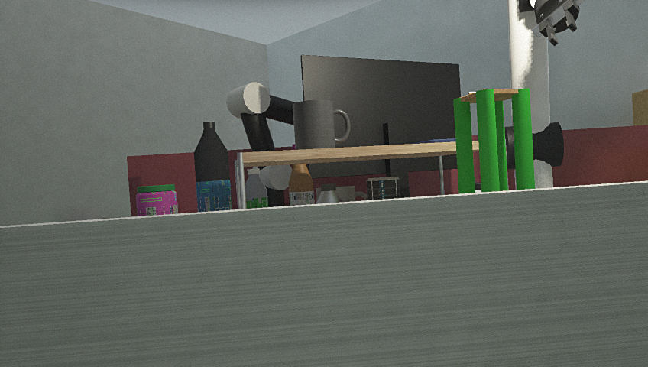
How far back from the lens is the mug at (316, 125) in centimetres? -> 83.3 centimeters
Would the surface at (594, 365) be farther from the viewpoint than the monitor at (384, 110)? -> no
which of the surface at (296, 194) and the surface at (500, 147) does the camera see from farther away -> the surface at (296, 194)
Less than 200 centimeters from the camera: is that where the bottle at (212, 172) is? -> yes
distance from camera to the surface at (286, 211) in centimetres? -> 31.7 centimeters
